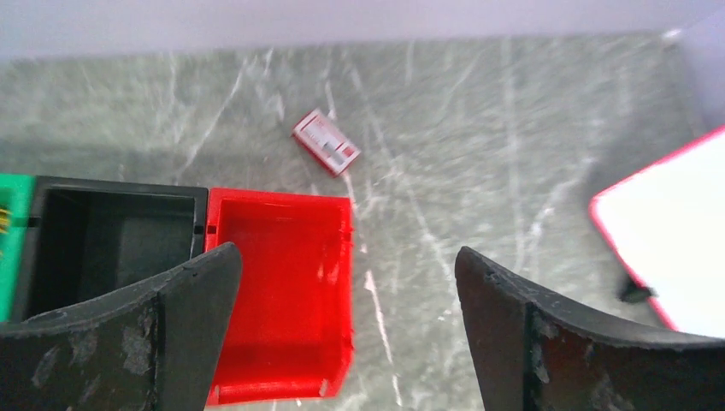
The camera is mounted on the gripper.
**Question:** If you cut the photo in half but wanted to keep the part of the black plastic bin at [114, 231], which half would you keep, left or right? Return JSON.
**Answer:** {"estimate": "left"}

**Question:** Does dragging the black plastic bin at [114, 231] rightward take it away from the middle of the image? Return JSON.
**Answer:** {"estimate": "no"}

